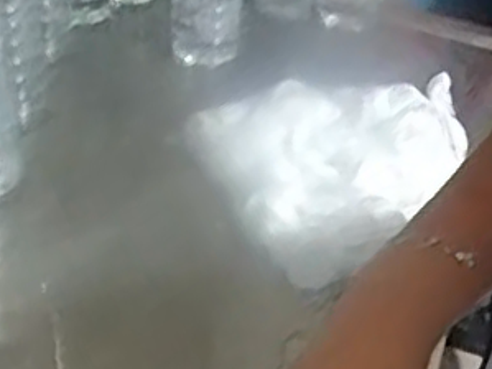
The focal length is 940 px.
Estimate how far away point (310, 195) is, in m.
0.684
